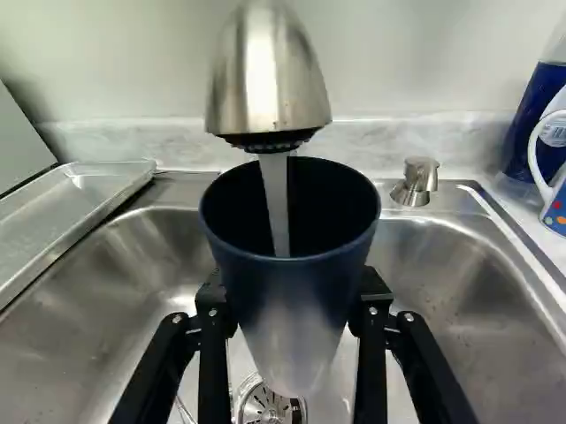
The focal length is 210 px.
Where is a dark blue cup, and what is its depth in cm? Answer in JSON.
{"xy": [288, 279], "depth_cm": 7.2}
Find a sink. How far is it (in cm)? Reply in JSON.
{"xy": [114, 292], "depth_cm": 32.0}
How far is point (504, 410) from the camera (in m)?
0.193
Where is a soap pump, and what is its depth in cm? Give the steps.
Position in the image: (415, 180)
Edge pixels: (406, 205), (429, 158)
Span in the image = sqrt((429 - 406)**2 + (205 - 158)**2) = 52 px
Real span ~ 6.7 cm
Depth = focal length * real span / span in the image = 210 * 6.7 / 52 = 27.1 cm
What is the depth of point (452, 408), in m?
0.077
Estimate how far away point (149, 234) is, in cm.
34.6
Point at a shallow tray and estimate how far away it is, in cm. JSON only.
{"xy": [66, 207], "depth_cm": 35.1}
